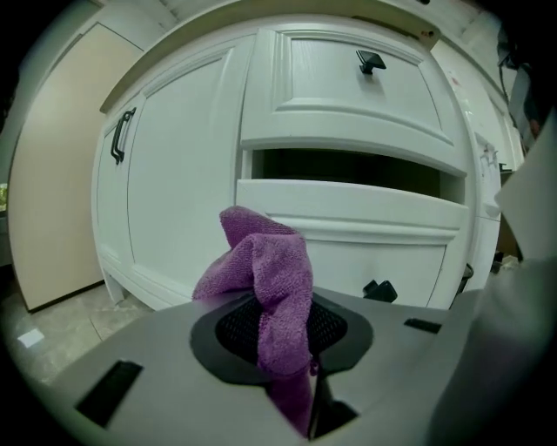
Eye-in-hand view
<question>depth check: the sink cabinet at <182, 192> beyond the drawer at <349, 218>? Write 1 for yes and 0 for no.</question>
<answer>1</answer>
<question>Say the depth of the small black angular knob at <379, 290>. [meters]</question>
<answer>~0.092 meters</answer>
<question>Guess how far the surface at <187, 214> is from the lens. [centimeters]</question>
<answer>~13.3 centimeters</answer>
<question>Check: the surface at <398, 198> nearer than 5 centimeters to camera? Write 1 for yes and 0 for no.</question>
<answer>0</answer>
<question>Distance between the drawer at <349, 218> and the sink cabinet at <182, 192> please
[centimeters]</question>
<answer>~17.5 centimeters</answer>
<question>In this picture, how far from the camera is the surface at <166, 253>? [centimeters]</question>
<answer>~15.0 centimeters</answer>
